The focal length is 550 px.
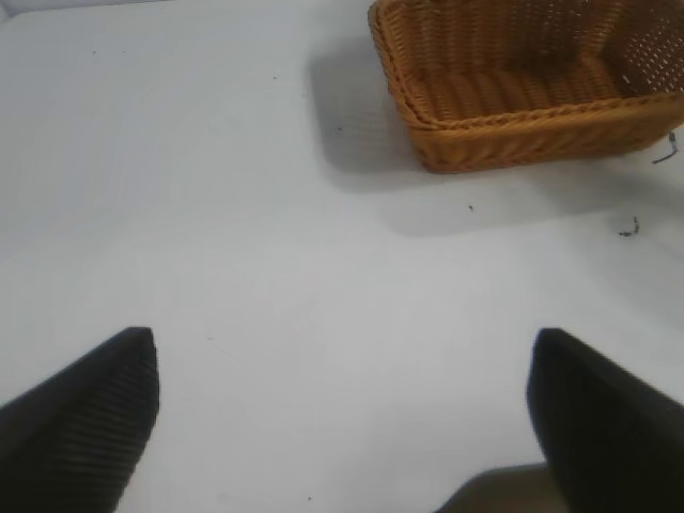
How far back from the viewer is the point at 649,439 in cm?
8.1

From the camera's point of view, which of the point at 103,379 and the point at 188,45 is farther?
the point at 188,45

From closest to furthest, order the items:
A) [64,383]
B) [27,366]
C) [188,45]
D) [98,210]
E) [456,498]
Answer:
1. [64,383]
2. [456,498]
3. [27,366]
4. [98,210]
5. [188,45]

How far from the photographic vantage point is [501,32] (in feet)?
1.649

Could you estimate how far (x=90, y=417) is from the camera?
9.4cm

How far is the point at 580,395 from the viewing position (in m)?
0.101

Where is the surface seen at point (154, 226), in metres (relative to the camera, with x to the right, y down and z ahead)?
(-0.148, -0.012, 0.423)

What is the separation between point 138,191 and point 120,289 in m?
0.090

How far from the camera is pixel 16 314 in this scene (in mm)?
381

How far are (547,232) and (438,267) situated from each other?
9.0 centimetres

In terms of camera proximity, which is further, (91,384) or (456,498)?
(456,498)

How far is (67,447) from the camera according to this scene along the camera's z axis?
0.287 feet

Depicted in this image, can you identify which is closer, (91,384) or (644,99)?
(91,384)

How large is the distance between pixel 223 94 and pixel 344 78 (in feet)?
0.372

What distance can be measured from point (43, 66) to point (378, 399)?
0.457 meters

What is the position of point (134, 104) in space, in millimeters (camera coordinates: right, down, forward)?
(-195, -125, 504)

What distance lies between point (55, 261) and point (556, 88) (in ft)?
1.455

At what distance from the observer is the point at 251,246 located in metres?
0.410

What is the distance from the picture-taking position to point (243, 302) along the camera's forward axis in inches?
15.02

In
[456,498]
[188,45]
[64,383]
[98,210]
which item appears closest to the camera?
[64,383]

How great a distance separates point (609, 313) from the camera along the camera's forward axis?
1.221 feet

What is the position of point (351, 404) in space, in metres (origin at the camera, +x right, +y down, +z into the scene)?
(0.001, 0.099, 0.337)

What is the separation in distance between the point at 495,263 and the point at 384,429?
145mm
